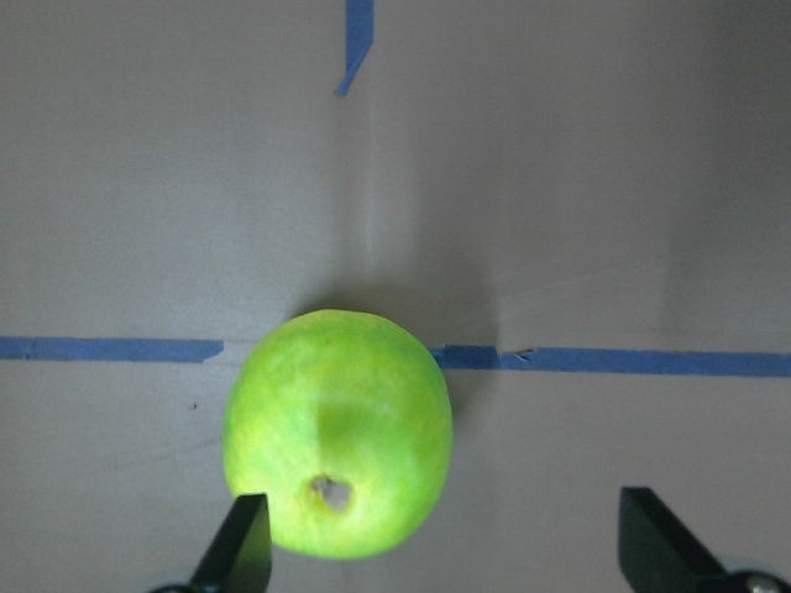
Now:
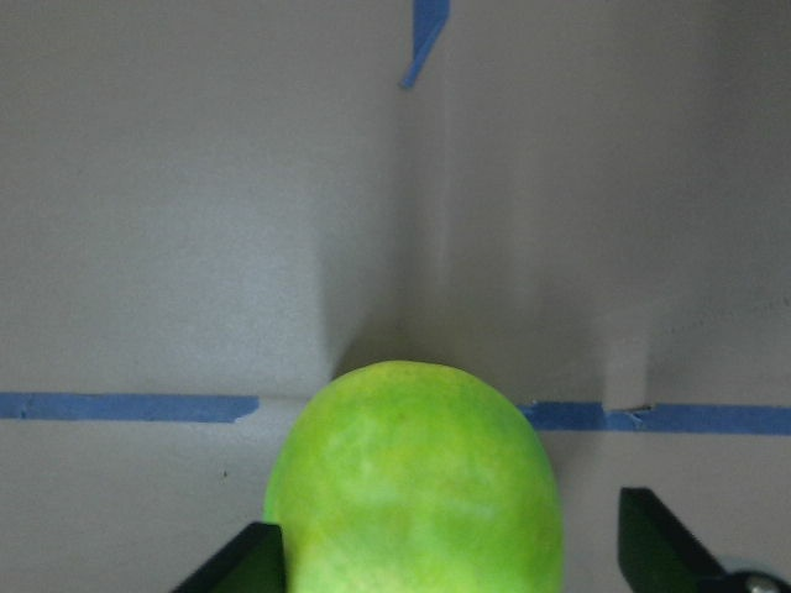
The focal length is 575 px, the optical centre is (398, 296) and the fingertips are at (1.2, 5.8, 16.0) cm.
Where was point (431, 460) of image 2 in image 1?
[346, 371]
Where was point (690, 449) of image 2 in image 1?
[564, 384]
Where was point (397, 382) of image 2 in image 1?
[327, 320]
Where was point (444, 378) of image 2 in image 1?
[365, 320]
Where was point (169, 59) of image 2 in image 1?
[156, 68]
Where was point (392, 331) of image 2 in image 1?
[332, 288]
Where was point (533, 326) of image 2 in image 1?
[441, 285]
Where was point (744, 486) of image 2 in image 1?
[606, 414]
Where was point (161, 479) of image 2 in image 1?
[142, 411]
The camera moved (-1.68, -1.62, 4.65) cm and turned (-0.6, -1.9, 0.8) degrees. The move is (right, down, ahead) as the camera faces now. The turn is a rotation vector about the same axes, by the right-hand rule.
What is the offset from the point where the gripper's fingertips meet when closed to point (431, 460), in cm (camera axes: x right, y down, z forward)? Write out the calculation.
In image 1: (346, 371)
Lens distortion: small
With the camera's turn undone = (346, 371) rotated by (0.6, 1.9, -0.8) degrees = (366, 365)
Parallax in y = 365 - 460 = -95 px
Pixels from centre = 365 - 296 = 69 px
Depth = (focal length × move down - pixels from centre × move ahead) / parallax = (575 × (-1.62) - 69 × 4.65) / (-95) = (-931.5 - 320.85) / (-95) = -1252.35 / (-95) = 13.2 cm
Right of the camera = (x - centre x) × depth / focal length = (431 - 398) × 13.2 / 575 = 0.8 cm
Down from the camera = (y - centre y) × depth / focal length = (460 - 296) × 13.2 / 575 = 3.8 cm
Offset = (right, down, depth) - fingertips = (0.8, 3.8, 13.2) - (1.2, 5.8, 16.0) = (-0.4, -2.0, -2.8) cm
Is that point where the fingertips would close? no
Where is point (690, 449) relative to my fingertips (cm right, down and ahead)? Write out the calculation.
In image 1: (564, 384)
Lens distortion: small
With the camera's turn undone = (564, 384) rotated by (0.6, 1.9, -0.8) degrees = (586, 376)
Parallax in x = 586 - 690 = -104 px
Pixels from centre = 586 - 398 = 188 px
Depth = (focal length × move right - pixels from centre × move ahead) / parallax = (575 × (-1.68) - 188 × 4.65) / (-104) = (-966 - 874.2) / (-104) = -1840.2 / (-104) = 17.7 cm
Right of the camera = (x - centre x) × depth / focal length = (690 - 398) × 17.7 / 575 = 9.0 cm
Down from the camera = (y - centre y) × depth / focal length = (449 - 296) × 17.7 / 575 = 4.7 cm
Offset = (right, down, depth) - fingertips = (9.0, 4.7, 17.7) - (1.2, 5.8, 16.0) = (7.8, -1.1, 1.7) cm
Is that point where the fingertips would close? no
